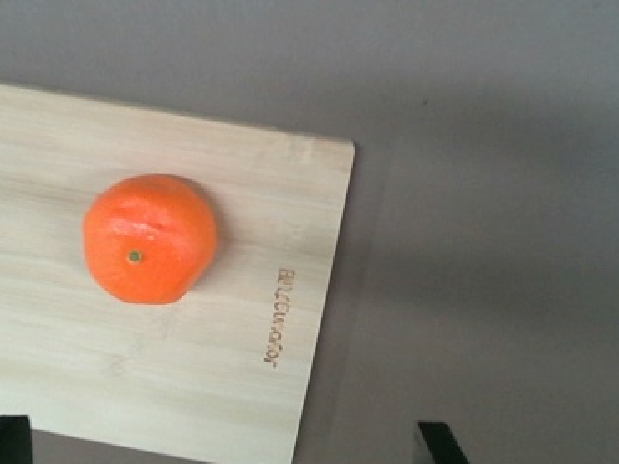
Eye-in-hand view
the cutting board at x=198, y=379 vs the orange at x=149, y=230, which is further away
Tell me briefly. The cutting board is the farther one.
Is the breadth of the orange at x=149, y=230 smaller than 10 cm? Yes
